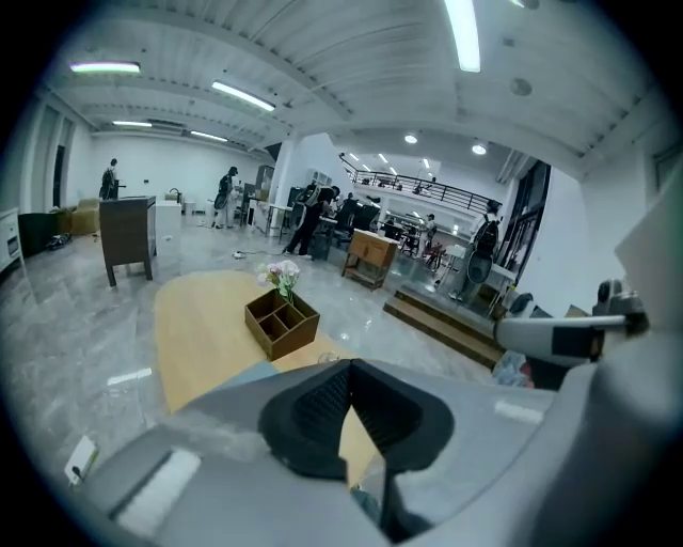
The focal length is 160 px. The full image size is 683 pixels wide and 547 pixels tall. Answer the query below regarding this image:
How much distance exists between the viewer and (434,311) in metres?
1.774

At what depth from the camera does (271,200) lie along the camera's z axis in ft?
12.251

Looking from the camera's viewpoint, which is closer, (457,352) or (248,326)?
(248,326)

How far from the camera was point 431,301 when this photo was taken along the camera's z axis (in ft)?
6.414

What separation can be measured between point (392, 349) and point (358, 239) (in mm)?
1456

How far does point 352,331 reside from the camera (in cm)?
132.0

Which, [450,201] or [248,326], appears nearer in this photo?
[248,326]

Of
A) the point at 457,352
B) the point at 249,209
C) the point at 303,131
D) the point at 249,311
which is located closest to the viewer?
the point at 249,311

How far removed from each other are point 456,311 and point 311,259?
2.364 meters

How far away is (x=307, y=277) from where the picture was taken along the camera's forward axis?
6.764ft

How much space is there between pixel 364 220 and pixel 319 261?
1.176m

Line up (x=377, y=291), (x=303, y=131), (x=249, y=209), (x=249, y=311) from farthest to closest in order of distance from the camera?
(x=249, y=209)
(x=303, y=131)
(x=377, y=291)
(x=249, y=311)

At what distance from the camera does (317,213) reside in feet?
7.985

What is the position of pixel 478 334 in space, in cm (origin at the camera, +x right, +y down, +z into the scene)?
(154.8, 67.4, 148.5)

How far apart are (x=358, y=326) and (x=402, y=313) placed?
23.20 inches

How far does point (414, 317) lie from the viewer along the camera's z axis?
164.1 cm

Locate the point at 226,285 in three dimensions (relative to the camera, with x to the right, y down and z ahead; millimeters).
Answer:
(-534, 42, 638)

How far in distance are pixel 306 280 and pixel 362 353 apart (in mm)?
1168

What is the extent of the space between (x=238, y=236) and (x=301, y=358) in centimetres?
335.7

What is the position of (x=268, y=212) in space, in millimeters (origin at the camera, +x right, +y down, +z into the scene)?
(-1749, -1488, 3371)

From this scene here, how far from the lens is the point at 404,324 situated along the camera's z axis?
164.8cm

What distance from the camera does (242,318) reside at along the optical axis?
50.0 cm
